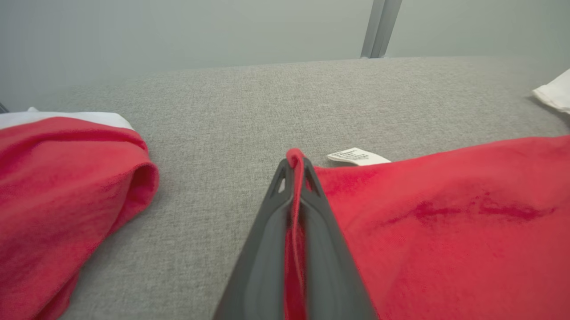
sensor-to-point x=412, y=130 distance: 17 cm
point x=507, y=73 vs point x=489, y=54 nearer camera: point x=507, y=73
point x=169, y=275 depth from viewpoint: 10 cm
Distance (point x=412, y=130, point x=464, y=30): 65 cm
